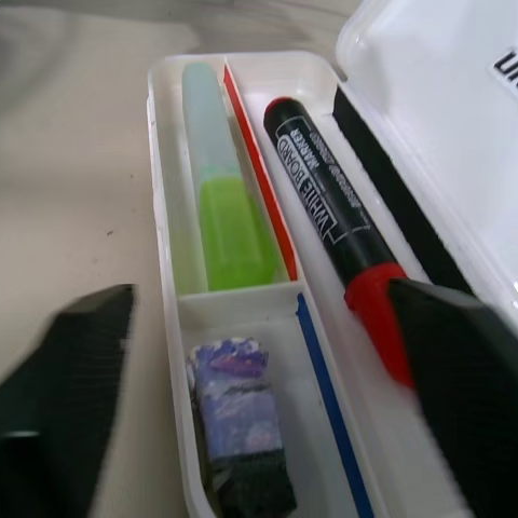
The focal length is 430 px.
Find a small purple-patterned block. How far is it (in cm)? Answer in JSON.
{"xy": [236, 426], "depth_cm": 9.7}
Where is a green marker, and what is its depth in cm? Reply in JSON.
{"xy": [218, 210], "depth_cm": 14.4}
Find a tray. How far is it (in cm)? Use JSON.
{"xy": [164, 216], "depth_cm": 14.7}
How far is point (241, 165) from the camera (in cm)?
17.6
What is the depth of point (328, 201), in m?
0.147
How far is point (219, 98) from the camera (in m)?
0.187
